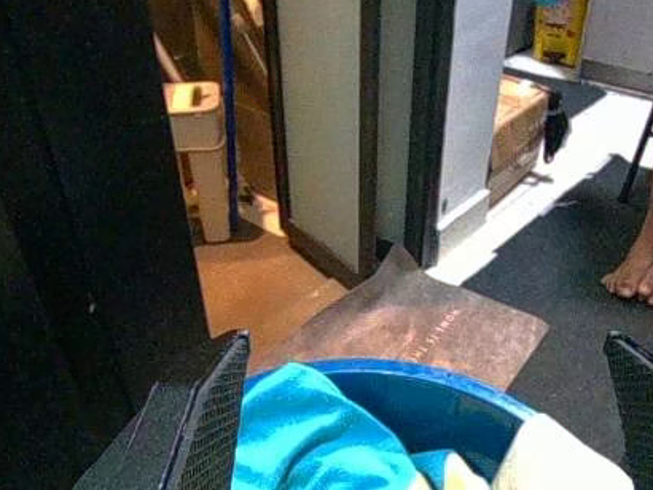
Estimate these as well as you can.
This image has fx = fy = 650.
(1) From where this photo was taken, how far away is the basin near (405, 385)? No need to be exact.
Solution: ~414mm
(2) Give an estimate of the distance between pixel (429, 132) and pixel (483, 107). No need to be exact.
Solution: ~181mm
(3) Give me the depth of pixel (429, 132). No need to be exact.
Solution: ~1172mm
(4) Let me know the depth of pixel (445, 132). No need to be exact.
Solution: ~1205mm
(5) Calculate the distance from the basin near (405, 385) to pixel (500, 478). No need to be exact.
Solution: ~81mm
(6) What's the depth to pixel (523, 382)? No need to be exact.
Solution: ~1060mm
